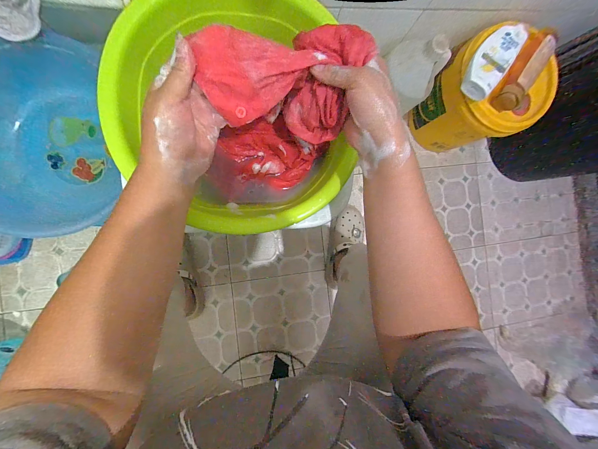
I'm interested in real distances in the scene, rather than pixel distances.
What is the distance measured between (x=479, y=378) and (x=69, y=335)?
0.34 m

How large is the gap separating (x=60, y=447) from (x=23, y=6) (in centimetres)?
57.2

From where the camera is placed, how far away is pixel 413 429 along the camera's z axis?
8.05 inches

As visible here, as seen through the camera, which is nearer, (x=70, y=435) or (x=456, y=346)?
(x=70, y=435)

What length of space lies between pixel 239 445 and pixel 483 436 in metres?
0.20

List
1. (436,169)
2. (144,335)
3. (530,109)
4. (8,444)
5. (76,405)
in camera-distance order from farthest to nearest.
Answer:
(436,169)
(530,109)
(144,335)
(76,405)
(8,444)

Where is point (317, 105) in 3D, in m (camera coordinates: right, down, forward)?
(0.021, -0.134, 0.284)

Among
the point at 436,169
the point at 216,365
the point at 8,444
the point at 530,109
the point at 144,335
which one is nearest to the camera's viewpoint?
the point at 8,444

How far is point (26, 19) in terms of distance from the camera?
0.38m

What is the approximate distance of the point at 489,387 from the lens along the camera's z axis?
0.20 meters

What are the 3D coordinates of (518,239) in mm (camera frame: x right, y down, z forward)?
(798, 53, 922)

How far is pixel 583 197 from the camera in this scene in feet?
2.98

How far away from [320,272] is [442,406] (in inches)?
24.23

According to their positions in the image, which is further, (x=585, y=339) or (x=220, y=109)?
(x=585, y=339)

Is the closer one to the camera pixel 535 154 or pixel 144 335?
pixel 144 335

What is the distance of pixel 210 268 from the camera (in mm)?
760

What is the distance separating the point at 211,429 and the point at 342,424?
0.12m

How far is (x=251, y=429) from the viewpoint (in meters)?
0.24

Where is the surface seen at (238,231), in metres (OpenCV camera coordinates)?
(-0.079, 0.009, 0.335)

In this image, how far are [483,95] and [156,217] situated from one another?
69.4 centimetres

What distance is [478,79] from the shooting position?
0.56 metres

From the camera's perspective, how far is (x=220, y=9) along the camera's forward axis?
34.3 cm

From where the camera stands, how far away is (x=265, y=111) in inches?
10.62
